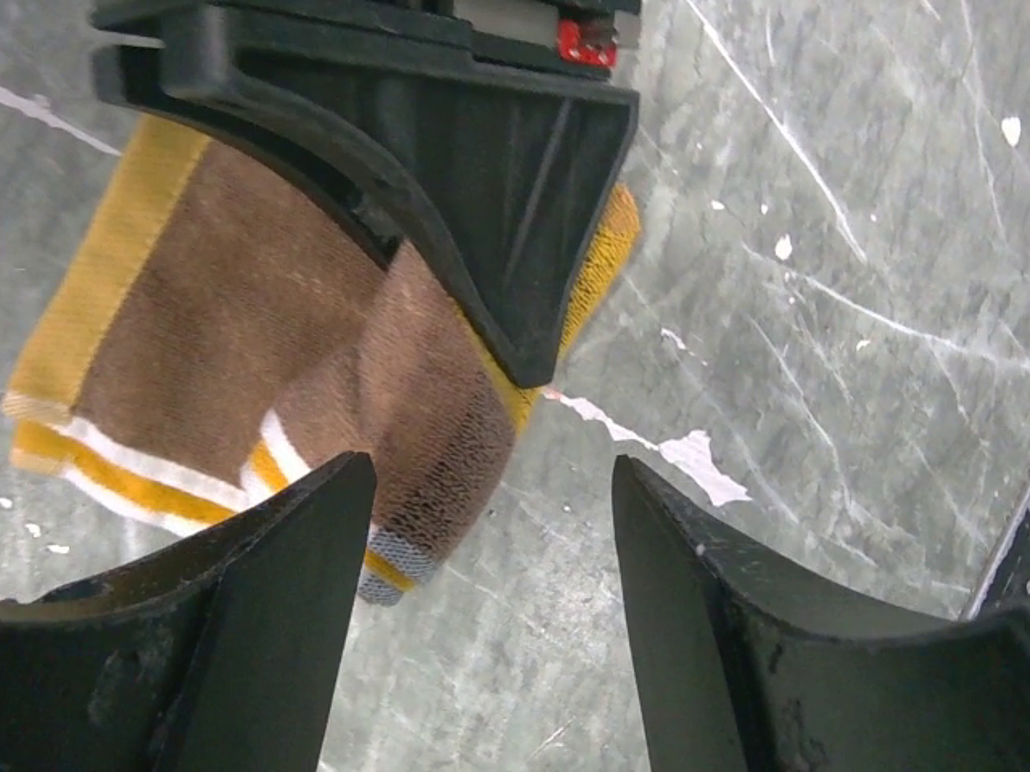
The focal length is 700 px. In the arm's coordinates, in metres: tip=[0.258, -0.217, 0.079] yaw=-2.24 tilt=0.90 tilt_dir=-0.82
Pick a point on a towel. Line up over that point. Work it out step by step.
Towel: at (237, 354)
Spot straight below the gripper: (477, 460)
Error right in the image ≈ -0.064 m
Error up in the image ≈ 0.027 m
Image right, in the arm's axes = (cos(yaw), sin(yaw)) = (cos(-2.24), sin(-2.24)) = (-0.620, -0.784)
Image up, in the arm's axes = (-sin(yaw), cos(yaw)) = (0.784, -0.620)
Move = error right * image right + error up * image up = -0.064 * (-0.620, -0.784) + 0.027 * (0.784, -0.620) = (0.061, 0.033) m
Target = tip + move = (0.258, -0.217) + (0.061, 0.033) = (0.319, -0.184) m
Length of the move = sqrt(0.061^2 + 0.033^2) = 0.069 m
Lined up already (within 0.02 m)? 0.069 >= 0.02, so no
